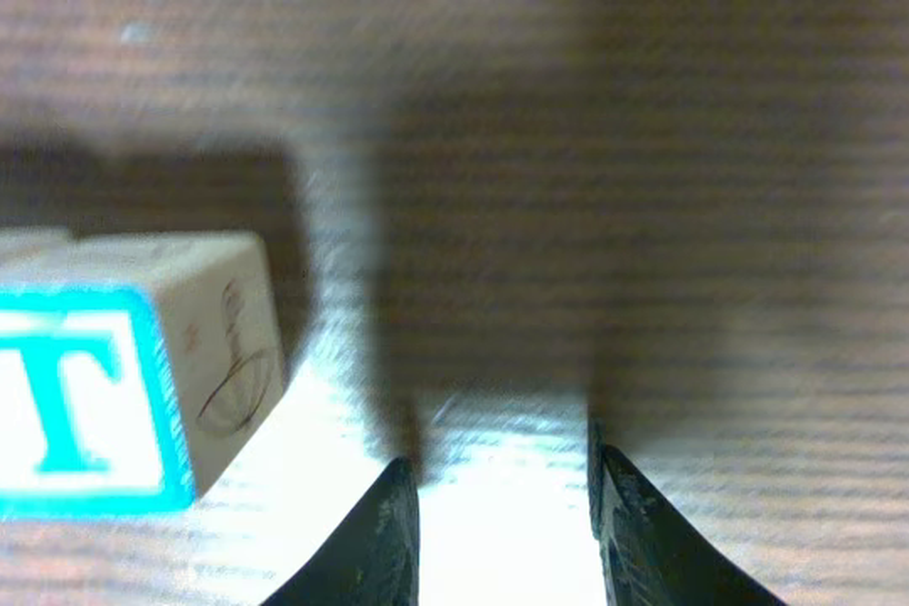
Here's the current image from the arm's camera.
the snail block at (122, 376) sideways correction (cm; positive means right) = -4.2
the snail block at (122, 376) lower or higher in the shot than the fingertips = higher
